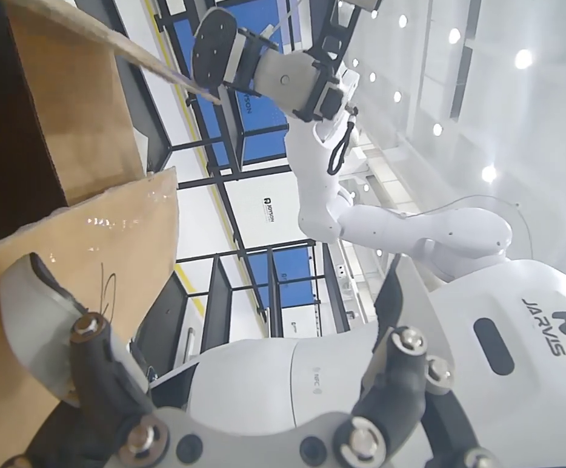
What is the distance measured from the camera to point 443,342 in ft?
0.286

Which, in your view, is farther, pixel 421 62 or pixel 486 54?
pixel 421 62

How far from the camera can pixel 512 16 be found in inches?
141.49

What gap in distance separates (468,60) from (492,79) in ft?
1.607

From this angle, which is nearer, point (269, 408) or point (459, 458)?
point (459, 458)

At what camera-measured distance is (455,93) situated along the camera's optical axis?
4.614 metres

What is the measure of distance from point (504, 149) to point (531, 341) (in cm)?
487.3

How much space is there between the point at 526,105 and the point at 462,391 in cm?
476.9

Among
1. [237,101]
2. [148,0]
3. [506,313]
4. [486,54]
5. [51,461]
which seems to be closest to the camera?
[51,461]

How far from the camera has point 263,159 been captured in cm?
334.4

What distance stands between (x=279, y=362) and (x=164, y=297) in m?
1.467

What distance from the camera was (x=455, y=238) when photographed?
53.0cm

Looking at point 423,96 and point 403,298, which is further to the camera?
point 423,96

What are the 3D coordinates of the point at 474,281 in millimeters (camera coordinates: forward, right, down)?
(420, 265, 66)

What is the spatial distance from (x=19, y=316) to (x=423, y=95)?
19.799ft

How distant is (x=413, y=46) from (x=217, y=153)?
404.3cm

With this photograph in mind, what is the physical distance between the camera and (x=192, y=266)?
229.3 centimetres

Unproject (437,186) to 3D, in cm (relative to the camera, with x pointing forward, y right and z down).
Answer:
(499.4, 251.8, -77.1)

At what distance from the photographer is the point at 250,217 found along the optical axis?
3.627 metres

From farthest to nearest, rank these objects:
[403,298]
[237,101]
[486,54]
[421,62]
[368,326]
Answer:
[421,62] → [486,54] → [237,101] → [368,326] → [403,298]

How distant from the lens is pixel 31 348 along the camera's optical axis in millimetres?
65

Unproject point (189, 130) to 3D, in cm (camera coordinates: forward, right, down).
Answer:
(282.4, -92.7, -102.4)

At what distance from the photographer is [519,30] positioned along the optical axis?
3571 millimetres
